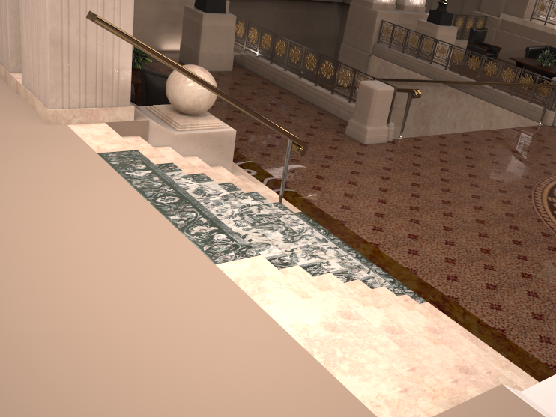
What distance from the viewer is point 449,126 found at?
555 inches

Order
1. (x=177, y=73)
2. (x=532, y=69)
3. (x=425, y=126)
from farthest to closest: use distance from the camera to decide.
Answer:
(x=532, y=69), (x=425, y=126), (x=177, y=73)

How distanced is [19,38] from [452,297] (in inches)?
180

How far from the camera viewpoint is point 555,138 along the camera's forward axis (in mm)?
11485

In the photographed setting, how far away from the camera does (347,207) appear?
7.42 meters

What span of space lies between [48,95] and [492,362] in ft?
13.3

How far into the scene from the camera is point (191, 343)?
320 cm

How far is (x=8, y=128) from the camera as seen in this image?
5397mm

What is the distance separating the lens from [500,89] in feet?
47.6

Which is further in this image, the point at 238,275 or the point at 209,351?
the point at 238,275

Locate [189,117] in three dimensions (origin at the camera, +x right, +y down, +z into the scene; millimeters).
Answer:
(-871, -888, 6662)

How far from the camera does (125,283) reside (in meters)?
3.60

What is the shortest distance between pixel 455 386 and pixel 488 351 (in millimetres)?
1482

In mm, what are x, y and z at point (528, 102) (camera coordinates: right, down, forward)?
(4788, -2014, 12554)

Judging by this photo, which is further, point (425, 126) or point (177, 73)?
point (425, 126)

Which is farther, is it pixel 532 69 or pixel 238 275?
pixel 532 69

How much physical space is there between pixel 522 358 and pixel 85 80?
13.9 feet

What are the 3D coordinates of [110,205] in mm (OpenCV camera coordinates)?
(-1100, -15, 4427)

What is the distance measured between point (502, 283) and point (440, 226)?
3.94 ft

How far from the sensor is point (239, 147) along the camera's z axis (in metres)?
8.63

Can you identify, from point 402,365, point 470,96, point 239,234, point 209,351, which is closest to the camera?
point 209,351

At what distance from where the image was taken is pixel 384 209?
7503 mm

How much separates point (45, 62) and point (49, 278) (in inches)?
100
